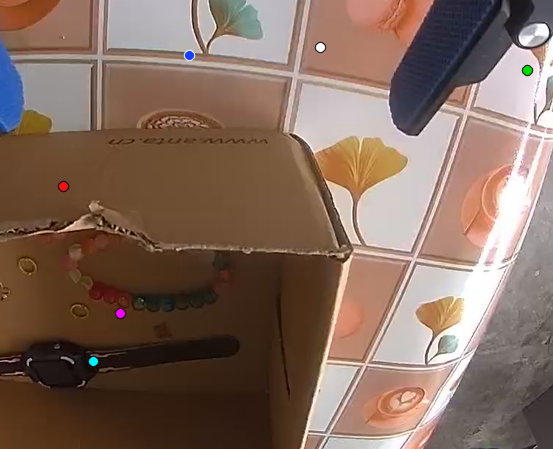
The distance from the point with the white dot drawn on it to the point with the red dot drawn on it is 13 cm.
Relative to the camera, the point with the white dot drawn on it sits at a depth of 20 cm.
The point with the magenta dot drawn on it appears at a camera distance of 28 cm.
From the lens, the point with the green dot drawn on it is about 21 cm away.
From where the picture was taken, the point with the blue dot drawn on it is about 20 cm away.
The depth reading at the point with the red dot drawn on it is 15 cm.
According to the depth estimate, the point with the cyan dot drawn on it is 30 cm from the camera.
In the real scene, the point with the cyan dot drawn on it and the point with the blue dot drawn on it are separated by 22 cm, point to point.
